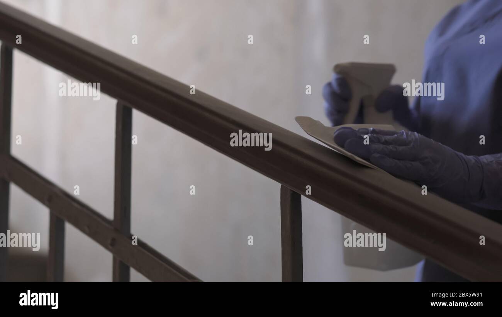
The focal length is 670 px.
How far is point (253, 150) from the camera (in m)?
0.876
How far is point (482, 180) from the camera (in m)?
1.130
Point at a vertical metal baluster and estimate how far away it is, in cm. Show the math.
Pixel: (122, 183)
Opposite edges: (122, 281), (123, 104)
Span in the image = sqrt((123 - 122)^2 + (281 - 104)^2) = 177 px
Real span: about 27.0 cm
Distance from the camera = focal length * real span / span in the image = 670 * 27.0 / 177 = 102.2 cm
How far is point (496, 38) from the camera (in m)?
1.432
